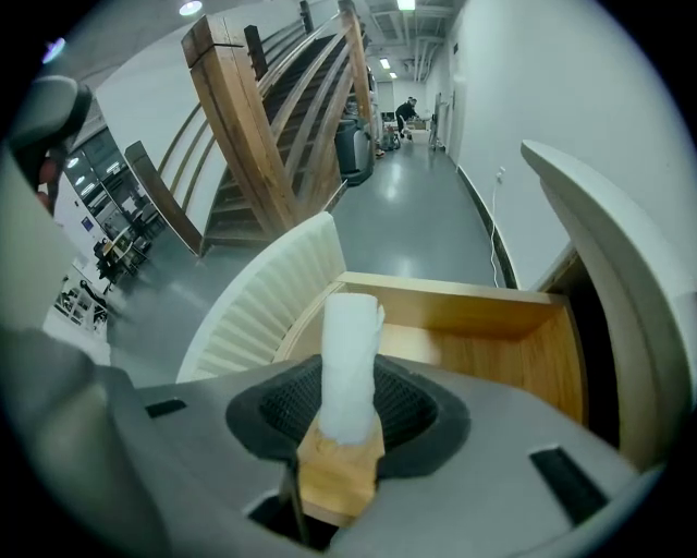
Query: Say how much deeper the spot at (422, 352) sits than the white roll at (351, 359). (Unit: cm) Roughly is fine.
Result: 11 cm
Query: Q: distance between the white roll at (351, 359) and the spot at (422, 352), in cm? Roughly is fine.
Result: 16 cm
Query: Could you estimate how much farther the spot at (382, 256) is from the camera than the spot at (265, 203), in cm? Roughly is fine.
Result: 40 cm
